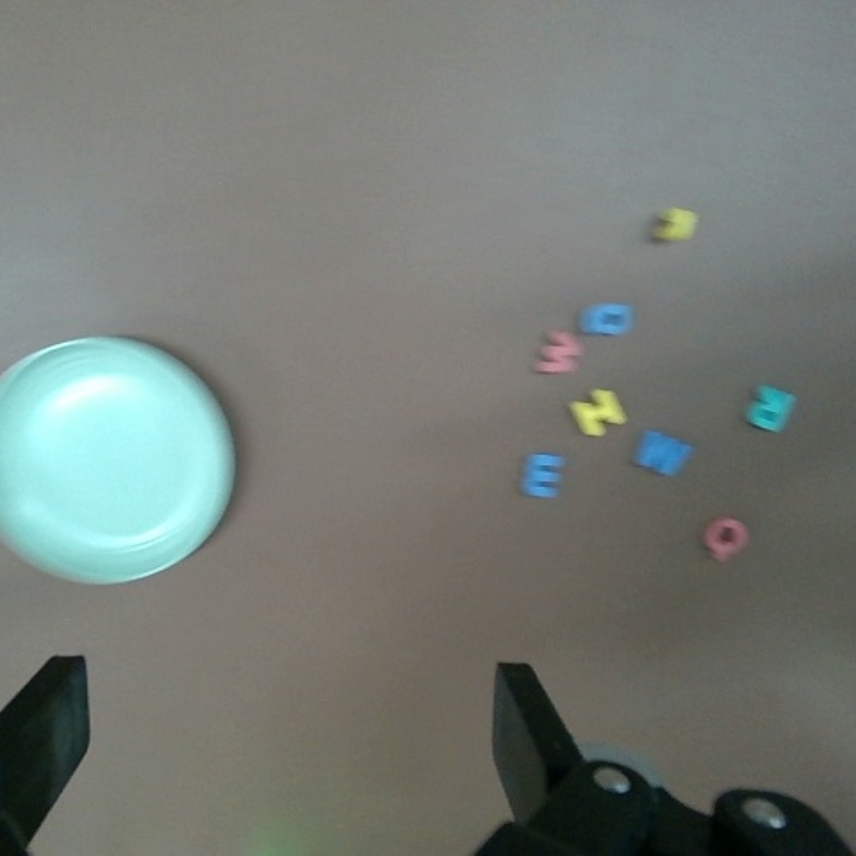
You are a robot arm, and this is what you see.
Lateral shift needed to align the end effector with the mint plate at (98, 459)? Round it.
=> Left 7 inches.
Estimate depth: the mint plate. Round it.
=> 22 inches.
